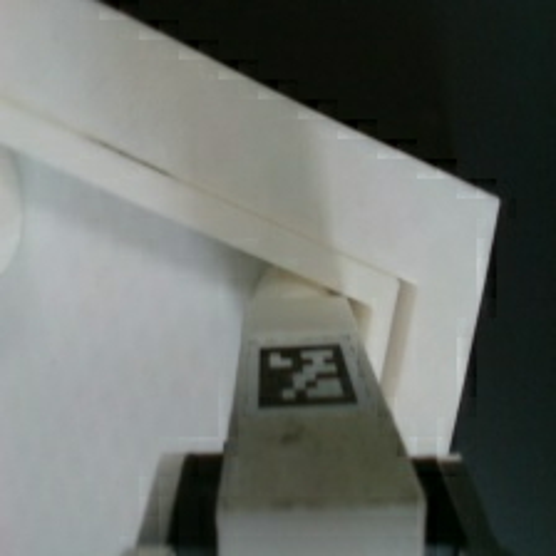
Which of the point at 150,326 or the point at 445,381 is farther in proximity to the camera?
the point at 150,326

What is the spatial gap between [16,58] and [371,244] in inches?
4.14

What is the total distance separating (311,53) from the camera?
0.447 ft

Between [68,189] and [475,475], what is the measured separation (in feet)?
0.548

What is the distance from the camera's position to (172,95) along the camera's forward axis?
11.1cm

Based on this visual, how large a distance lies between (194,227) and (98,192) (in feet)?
0.152

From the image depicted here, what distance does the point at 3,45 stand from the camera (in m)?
0.108

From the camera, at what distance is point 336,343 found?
89mm

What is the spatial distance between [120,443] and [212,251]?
56 millimetres

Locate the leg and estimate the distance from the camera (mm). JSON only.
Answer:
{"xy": [311, 378], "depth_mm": 79}

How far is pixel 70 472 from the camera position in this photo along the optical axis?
15.4 centimetres

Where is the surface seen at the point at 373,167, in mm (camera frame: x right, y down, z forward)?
(27, -18, 115)

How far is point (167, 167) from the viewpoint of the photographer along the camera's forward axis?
0.114 m

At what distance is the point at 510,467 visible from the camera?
159mm

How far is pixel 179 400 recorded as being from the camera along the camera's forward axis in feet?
0.494

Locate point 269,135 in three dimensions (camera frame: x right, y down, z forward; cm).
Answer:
(-0.4, -2.3, 11.3)

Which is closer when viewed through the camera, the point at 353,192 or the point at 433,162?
the point at 353,192
